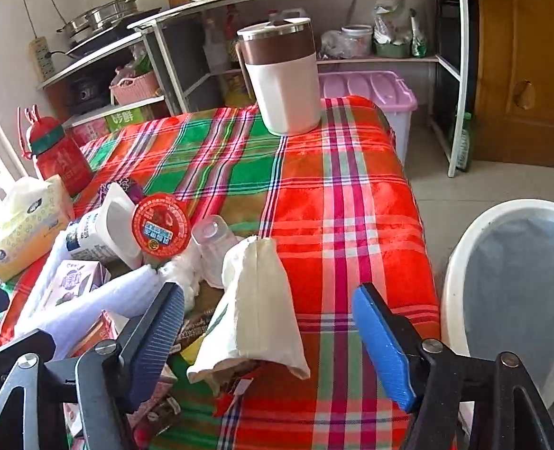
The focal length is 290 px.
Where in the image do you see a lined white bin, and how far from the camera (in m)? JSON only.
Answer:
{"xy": [453, 275], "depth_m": 0.167}

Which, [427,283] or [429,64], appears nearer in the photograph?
[427,283]

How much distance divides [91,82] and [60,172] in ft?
3.444

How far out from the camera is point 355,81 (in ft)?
3.076

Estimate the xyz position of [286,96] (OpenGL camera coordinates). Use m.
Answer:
(0.012, 0.142, -0.304)

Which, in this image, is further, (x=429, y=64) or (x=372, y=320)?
(x=429, y=64)

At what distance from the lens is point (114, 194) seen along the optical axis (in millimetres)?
217

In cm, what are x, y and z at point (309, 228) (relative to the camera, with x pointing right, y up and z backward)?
(2.5, -0.3, -22.8)

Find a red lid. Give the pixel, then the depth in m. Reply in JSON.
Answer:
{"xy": [161, 225], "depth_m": 0.198}

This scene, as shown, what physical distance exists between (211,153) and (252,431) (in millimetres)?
304

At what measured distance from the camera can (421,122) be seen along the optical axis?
121.0 centimetres

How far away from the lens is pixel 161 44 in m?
0.801

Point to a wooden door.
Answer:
(543, 38)

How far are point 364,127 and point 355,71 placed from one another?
2.893 ft

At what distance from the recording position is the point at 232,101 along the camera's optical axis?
4.113 feet

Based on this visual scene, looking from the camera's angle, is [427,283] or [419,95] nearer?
[427,283]

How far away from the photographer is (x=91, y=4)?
974 millimetres

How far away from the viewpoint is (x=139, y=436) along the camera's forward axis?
127mm

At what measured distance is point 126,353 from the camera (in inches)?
2.79

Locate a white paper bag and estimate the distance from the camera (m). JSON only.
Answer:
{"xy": [253, 303], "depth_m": 0.129}

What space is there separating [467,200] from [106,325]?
1075 mm
